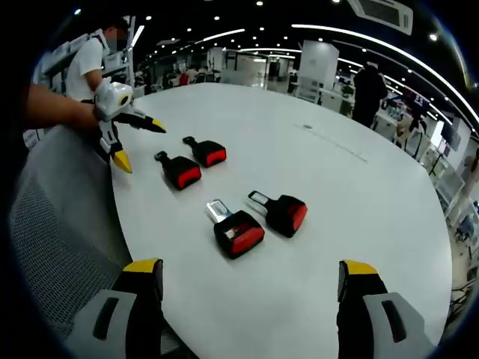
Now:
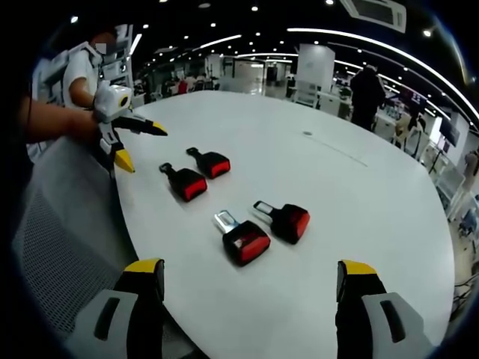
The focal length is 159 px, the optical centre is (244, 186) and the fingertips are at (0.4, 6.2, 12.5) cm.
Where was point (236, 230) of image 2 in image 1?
[228, 220]
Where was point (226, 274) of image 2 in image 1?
[218, 267]
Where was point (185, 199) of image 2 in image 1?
[178, 187]
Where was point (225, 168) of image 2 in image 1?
[221, 157]
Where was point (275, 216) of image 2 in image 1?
[271, 207]
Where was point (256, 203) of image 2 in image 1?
[251, 193]
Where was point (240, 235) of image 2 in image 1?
[233, 225]
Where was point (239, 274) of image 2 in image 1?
[231, 266]
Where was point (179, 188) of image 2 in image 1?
[173, 176]
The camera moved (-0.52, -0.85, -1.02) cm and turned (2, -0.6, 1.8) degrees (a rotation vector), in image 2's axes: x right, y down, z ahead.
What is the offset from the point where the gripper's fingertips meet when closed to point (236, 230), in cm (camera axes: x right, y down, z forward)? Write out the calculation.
Match in image 1: (228, 220)
Lens distortion: small
With the camera's turn undone = (228, 220) rotated by (-2, 0.6, -1.8) degrees = (231, 226)
Disparity in x = 231 - 236 = -5 px, too small to triangulate
Depth by eye ≈ 20.4 cm
Right of the camera ≈ -1.1 cm
Down from the camera ≈ 5.9 cm
From the fingertips = (right, down, depth) - fingertips = (-1.1, 5.9, 20.4) - (0.4, 6.2, 12.5) = (-1.5, -0.3, 7.9) cm
Would closing now pinch that exact spot? no
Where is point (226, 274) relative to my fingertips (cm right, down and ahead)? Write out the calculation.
Match in image 1: (218, 267)
Lens distortion: too large to triangulate
Depth by eye ≈ 18.1 cm
Right of the camera ≈ -2.3 cm
Down from the camera ≈ 11.4 cm
From the fingertips = (right, down, depth) - fingertips = (-2.3, 11.4, 18.1) - (0.4, 6.2, 12.5) = (-2.7, 5.2, 5.6) cm
Would closing now pinch that exact spot? no
